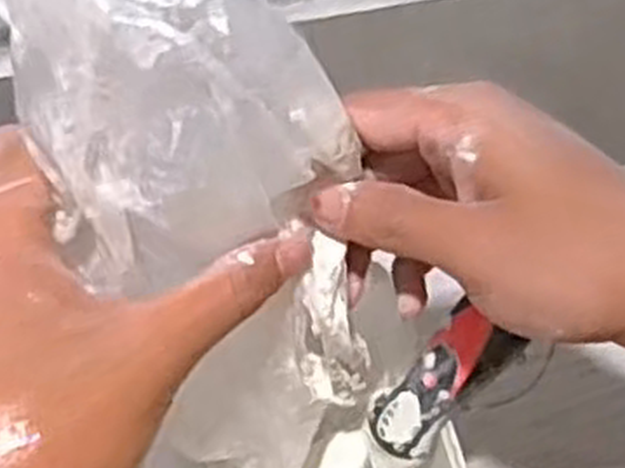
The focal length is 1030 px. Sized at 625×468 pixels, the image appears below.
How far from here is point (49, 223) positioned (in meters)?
0.322

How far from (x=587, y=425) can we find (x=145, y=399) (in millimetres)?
252

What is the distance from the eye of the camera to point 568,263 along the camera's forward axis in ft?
1.015

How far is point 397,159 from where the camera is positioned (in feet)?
1.182

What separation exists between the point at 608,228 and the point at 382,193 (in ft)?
0.250

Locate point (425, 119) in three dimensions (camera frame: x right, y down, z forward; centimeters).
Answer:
(3.7, -3.7, 32.9)

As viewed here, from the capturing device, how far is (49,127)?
0.967ft

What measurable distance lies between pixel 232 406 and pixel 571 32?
0.684 meters

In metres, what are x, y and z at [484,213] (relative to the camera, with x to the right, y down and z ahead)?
(0.054, -0.007, 0.318)

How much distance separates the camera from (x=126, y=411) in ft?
1.016

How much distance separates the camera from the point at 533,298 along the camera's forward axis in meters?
0.314

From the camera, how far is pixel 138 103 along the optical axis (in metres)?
0.299

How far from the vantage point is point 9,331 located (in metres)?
0.300

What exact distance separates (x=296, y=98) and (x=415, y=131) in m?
0.043

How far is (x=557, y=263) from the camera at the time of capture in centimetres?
31.0

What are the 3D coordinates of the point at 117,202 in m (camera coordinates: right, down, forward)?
(-0.054, -0.010, 0.312)
